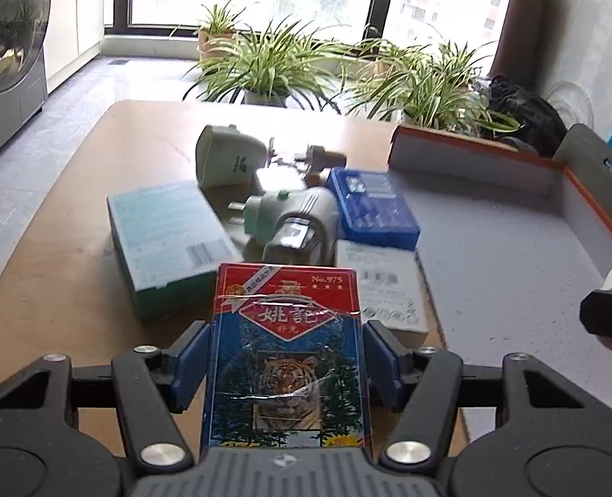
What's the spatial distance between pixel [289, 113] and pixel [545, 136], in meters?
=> Approximately 1.079 m.
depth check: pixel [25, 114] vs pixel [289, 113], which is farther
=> Pixel [25, 114] is further.
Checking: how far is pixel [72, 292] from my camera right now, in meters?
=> About 0.240 m.
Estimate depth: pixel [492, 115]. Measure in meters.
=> The camera is 1.269 m from pixel [492, 115].
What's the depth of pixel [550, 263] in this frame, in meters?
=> The camera is 0.356 m from pixel [550, 263].
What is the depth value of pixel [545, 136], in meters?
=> I'd estimate 1.165 m.
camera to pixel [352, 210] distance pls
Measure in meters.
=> Somewhere near 0.307 m.
